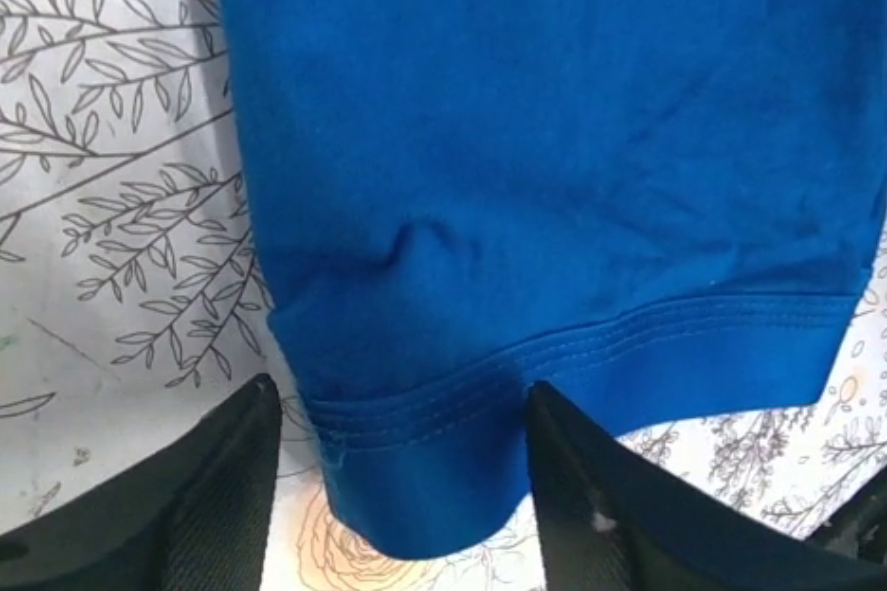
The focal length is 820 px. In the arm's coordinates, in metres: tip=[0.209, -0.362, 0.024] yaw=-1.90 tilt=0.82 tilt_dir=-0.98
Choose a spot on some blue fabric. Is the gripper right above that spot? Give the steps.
Blue fabric: pixel (561, 17)
Spot straight below the gripper: (405, 393)
Offset right in the image ≈ 0.035 m
Offset up in the image ≈ 0.067 m
Image right, in the arm's axes = (cos(yaw), sin(yaw)) = (cos(-1.90), sin(-1.90)) = (-0.323, -0.946)
Image up, in the arm's axes = (-sin(yaw), cos(yaw)) = (0.946, -0.323)
Move = offset right × image right + offset up × image up = 0.035 × (-0.323, -0.946) + 0.067 × (0.946, -0.323) = (0.052, -0.055) m
New position = tip + move = (0.209, -0.362) + (0.052, -0.055) = (0.261, -0.417) m
Distance to move = √(0.052² + (-0.055)²) = 0.076 m
Lined up (within 0.02 m)? 0.076 ≥ 0.02, so no
